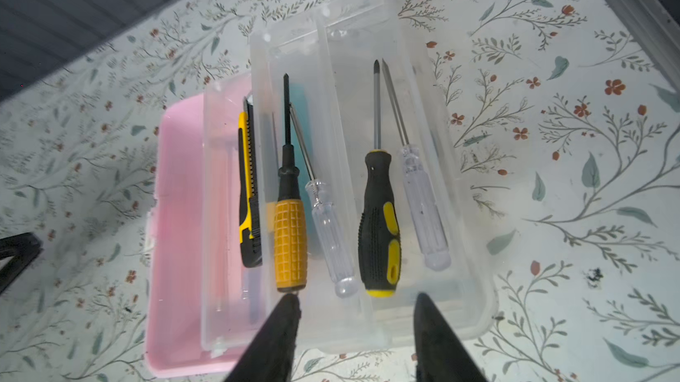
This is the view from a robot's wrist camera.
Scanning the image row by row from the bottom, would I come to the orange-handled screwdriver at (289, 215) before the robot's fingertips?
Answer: no
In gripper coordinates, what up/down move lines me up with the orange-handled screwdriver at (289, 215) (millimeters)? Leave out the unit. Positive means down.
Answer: 33
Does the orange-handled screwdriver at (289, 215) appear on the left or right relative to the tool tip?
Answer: left
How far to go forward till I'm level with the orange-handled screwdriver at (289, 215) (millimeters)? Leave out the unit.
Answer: 89
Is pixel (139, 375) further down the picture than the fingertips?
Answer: yes
